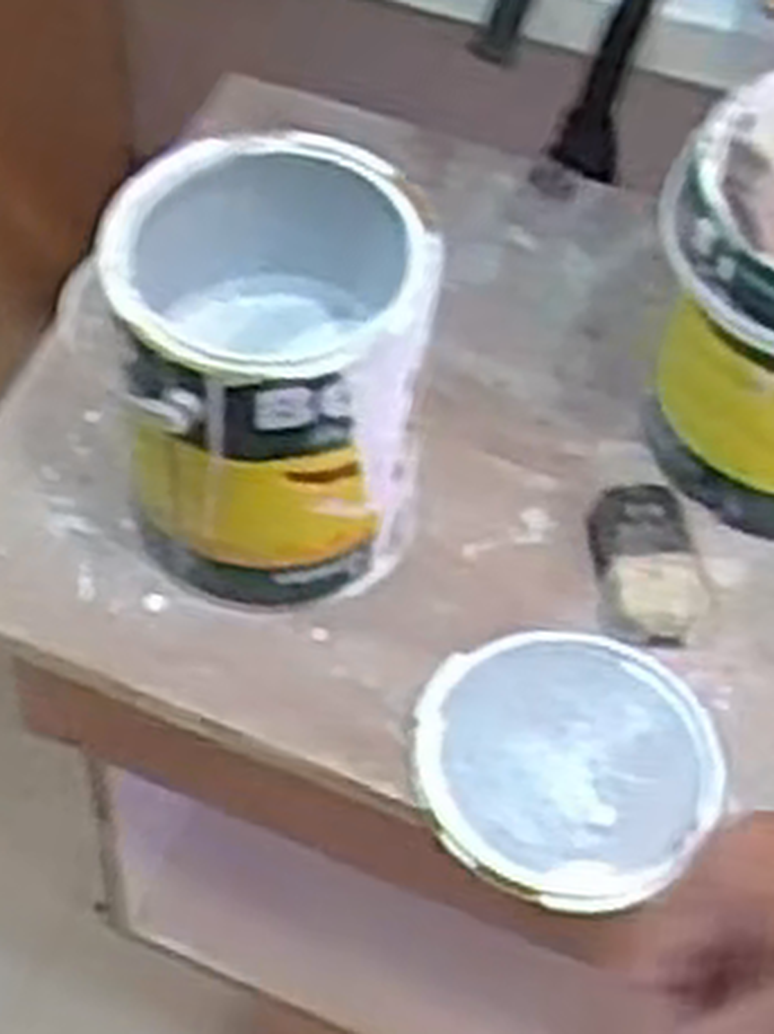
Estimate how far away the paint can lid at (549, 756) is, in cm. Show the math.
Endpoints: (411, 772), (729, 774)
Real size ≈ 16.9 cm
Size in pixels = √((729 - 411)² + (774 - 772)²) = 318 px
Focal length ≈ 1790 px
Distance = focal length × real size / size in pixels = 1790 × 16.9 / 318 = 95.1 cm
